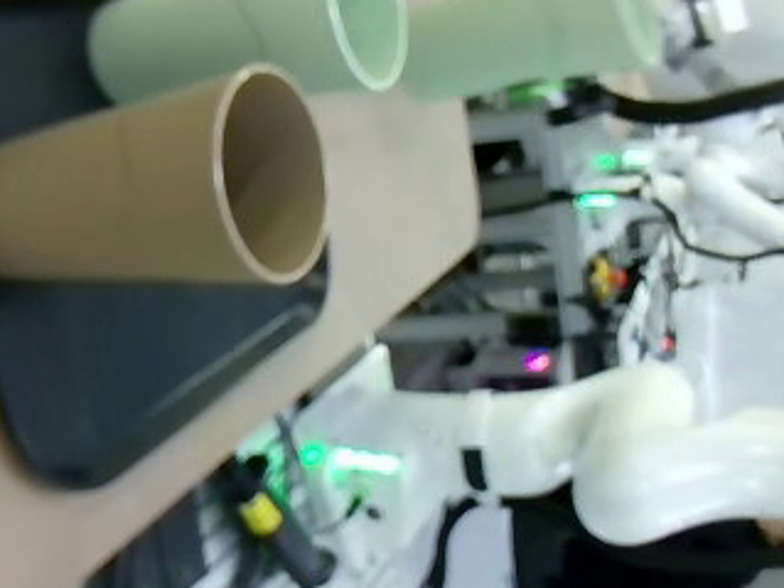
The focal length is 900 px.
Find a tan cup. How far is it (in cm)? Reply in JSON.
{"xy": [195, 183], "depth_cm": 31.4}
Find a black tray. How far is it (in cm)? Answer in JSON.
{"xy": [101, 367], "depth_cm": 48.0}
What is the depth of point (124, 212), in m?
0.335
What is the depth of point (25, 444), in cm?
41.1
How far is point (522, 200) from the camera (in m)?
2.247
